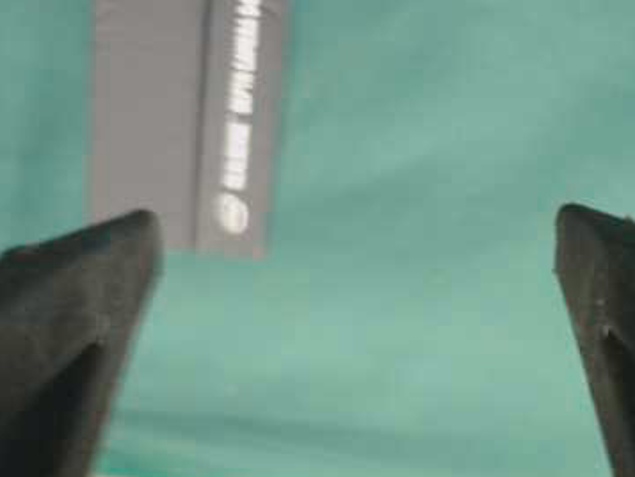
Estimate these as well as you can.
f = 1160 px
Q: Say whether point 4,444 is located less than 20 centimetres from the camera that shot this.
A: yes
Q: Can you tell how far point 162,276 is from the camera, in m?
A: 0.440 metres
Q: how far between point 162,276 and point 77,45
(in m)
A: 0.093 metres
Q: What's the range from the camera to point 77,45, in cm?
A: 40.1 centimetres
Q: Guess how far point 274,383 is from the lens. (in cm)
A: 45.9 centimetres
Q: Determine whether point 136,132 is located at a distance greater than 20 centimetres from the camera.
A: yes
